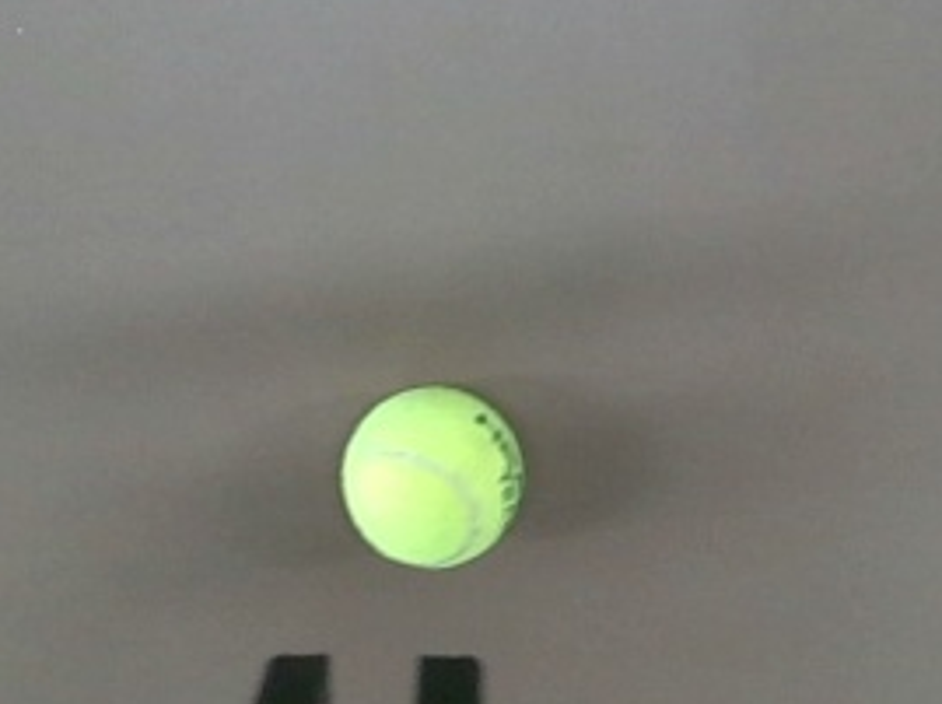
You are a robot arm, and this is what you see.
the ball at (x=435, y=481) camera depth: 49 cm.
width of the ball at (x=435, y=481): 7 cm.
